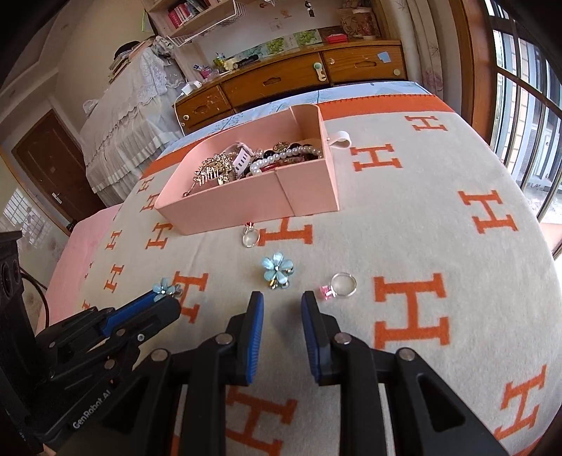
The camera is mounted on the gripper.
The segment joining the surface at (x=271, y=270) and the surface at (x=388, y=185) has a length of 12 cm.
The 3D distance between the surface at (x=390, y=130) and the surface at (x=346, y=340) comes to 24 cm.
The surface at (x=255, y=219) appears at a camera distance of 19 cm.
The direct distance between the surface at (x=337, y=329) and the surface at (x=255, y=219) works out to 12 cm.
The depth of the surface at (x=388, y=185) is 16 cm.
